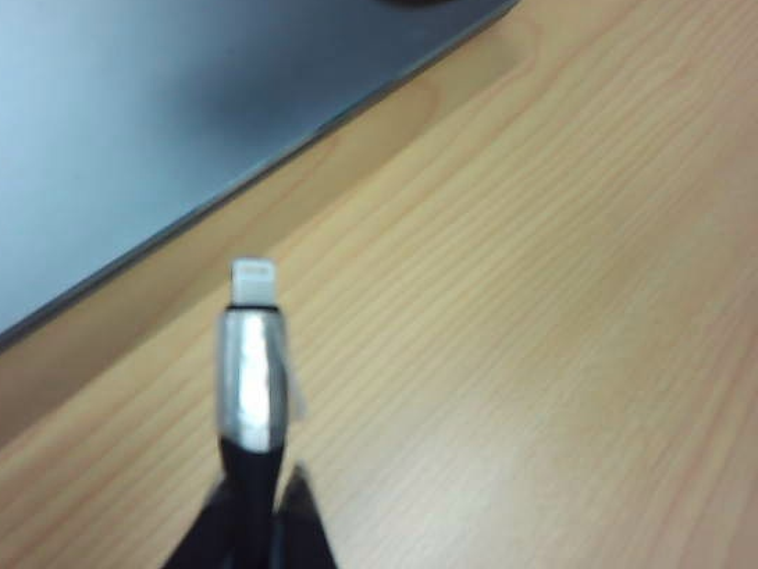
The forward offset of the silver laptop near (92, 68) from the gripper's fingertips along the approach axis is 11 cm.
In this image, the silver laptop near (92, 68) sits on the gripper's left.
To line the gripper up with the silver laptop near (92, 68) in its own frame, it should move 5 cm to the left and 4 cm up.
